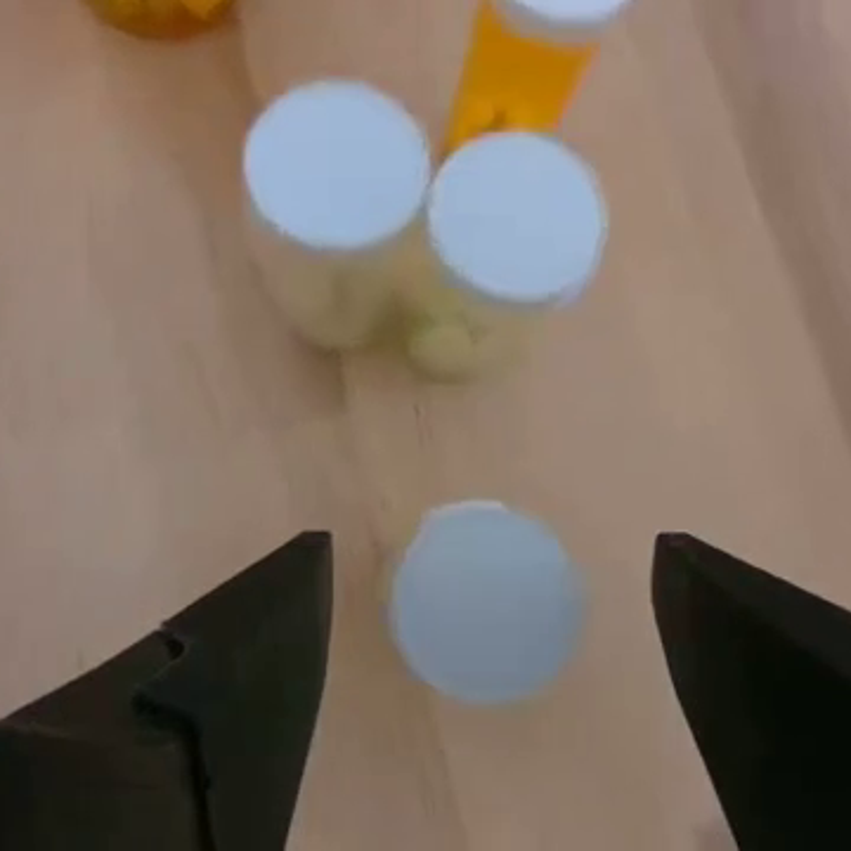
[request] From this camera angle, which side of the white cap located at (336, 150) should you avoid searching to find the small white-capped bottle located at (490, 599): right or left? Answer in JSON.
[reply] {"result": "left"}
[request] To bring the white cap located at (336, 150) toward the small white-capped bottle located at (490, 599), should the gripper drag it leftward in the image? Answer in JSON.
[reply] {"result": "no"}
